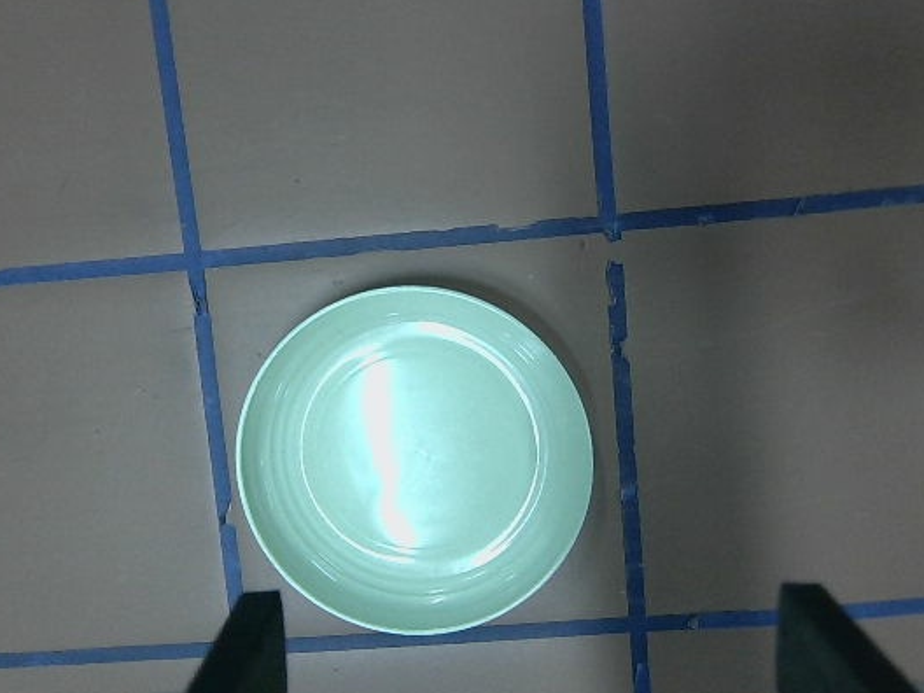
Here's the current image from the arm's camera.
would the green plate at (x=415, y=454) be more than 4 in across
Yes

